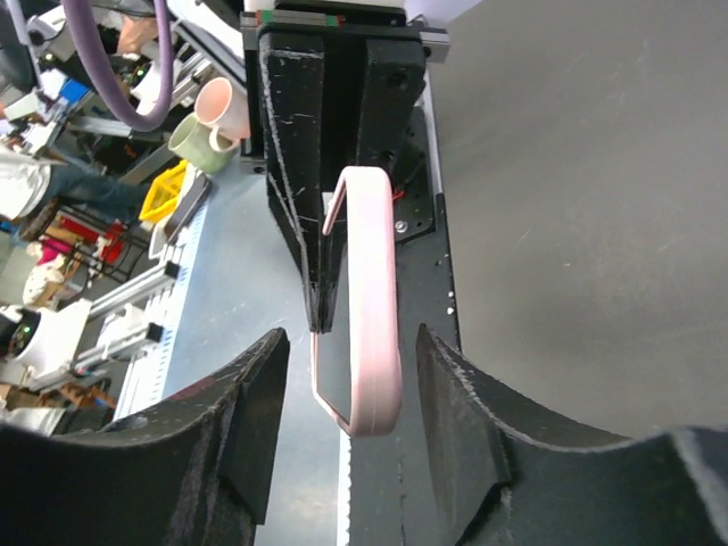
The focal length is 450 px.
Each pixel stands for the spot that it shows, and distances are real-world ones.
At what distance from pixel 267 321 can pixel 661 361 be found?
0.421m

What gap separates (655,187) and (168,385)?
63.5cm

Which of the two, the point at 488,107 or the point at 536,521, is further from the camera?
the point at 488,107

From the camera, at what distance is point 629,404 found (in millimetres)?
298

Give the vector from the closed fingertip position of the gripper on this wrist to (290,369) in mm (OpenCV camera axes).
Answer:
(-79, 84, 354)

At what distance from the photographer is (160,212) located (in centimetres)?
262.4

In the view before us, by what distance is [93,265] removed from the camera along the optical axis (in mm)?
3187

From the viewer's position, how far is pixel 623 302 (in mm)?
328

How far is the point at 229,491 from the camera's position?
8.0cm

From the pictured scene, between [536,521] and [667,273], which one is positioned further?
[667,273]

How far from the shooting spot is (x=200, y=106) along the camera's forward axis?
0.803 m

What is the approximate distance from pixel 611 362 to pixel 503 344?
8.2cm

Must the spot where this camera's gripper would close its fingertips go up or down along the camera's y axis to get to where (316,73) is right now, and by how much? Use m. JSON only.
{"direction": "up", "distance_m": 0.091}

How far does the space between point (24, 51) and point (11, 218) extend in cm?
239.1

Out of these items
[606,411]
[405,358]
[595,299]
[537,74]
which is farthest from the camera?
[537,74]

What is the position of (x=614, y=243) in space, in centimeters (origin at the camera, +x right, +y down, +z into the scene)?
(19.9, -2.6, 35.1)

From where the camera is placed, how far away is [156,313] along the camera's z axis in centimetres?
76.3

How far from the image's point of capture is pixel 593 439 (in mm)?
64

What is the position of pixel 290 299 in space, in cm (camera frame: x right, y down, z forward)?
(-9.2, 2.9, 56.0)

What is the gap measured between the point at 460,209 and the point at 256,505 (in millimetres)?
402

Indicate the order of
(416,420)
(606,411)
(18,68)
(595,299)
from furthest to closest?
(18,68)
(416,420)
(595,299)
(606,411)

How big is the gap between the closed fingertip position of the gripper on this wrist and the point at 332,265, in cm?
4.5

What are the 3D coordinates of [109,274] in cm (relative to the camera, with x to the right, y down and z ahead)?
(-174.8, -1.4, 304.3)

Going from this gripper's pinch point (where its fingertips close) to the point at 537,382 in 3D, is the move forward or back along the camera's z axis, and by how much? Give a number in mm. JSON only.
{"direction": "forward", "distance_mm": 192}

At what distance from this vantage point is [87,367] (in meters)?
0.792

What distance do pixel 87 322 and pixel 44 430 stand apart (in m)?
0.211

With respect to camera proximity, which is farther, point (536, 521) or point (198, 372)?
point (198, 372)
